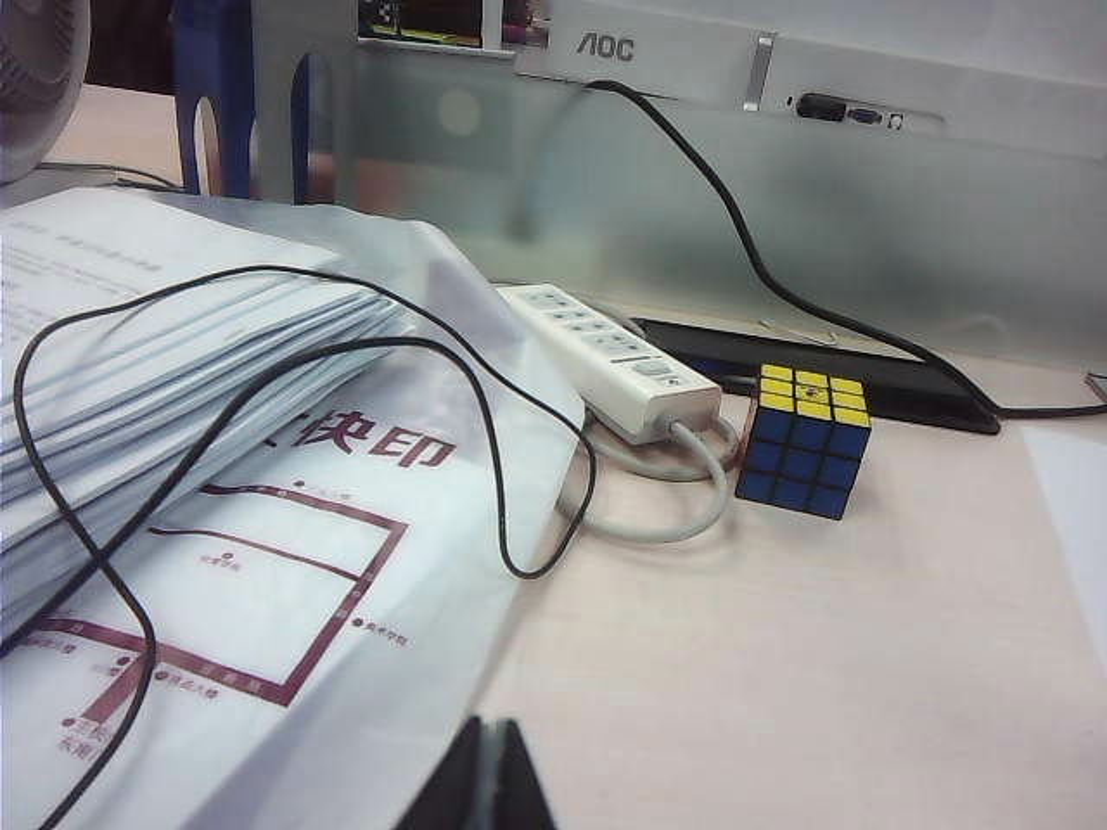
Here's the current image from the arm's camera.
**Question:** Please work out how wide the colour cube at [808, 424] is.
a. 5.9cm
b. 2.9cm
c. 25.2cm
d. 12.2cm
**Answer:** a.

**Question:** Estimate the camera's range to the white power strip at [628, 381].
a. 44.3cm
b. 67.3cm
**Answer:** a.

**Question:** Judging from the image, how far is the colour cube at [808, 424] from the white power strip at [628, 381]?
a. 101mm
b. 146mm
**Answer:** a.

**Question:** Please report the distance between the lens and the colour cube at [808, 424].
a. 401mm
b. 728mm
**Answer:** a.

